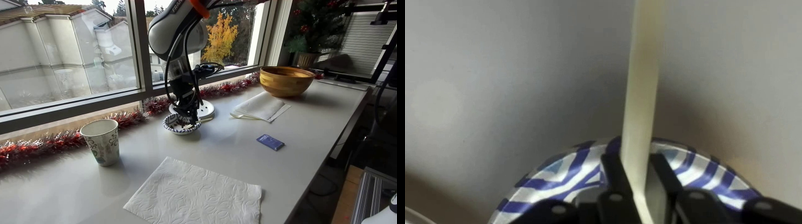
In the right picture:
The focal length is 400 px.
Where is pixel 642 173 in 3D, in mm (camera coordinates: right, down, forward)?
(15, 24, 161)

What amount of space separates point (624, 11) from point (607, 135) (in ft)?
0.222

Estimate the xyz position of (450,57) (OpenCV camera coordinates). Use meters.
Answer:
(-0.086, -0.031, 0.220)

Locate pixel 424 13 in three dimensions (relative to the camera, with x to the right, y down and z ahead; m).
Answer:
(-0.101, -0.055, 0.221)

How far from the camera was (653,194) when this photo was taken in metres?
0.157

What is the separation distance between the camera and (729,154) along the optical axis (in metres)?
0.222

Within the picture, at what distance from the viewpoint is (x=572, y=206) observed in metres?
0.122

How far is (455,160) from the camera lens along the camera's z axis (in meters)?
0.217

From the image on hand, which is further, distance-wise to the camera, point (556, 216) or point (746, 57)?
point (746, 57)

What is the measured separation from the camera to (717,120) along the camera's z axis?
0.731ft

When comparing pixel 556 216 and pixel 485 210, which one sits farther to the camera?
pixel 485 210

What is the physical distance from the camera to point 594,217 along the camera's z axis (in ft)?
0.411

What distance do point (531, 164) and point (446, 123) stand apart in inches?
2.09

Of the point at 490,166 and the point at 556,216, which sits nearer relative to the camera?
the point at 556,216

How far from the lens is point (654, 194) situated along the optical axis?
0.155m

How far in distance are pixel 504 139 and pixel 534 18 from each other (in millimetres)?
68

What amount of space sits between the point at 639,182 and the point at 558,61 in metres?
0.091

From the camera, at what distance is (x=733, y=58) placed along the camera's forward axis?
0.737 feet

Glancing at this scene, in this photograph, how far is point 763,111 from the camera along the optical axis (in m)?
0.224

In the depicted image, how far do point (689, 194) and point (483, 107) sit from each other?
0.132 metres

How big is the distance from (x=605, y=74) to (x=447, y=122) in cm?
9.2
